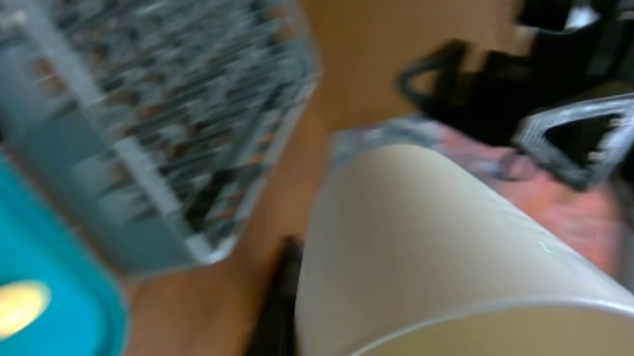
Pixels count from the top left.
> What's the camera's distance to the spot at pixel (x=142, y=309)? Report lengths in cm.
The camera sees the spot at pixel (x=142, y=309) at a depth of 36.5 cm.
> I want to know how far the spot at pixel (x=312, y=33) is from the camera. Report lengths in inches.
The camera sees the spot at pixel (x=312, y=33) at a depth of 32.4 in.
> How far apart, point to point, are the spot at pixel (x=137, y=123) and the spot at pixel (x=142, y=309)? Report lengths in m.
A straight line from the spot at pixel (x=137, y=123) to the spot at pixel (x=142, y=309) would be 0.194 m long.
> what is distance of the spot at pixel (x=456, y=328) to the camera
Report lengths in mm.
The distance between the lens and the spot at pixel (x=456, y=328) is 115 mm.
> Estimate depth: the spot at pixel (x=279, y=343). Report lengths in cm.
Relative to the camera, the spot at pixel (x=279, y=343) sits at a depth of 7.2 cm.
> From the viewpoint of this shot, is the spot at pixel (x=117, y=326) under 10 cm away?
nope
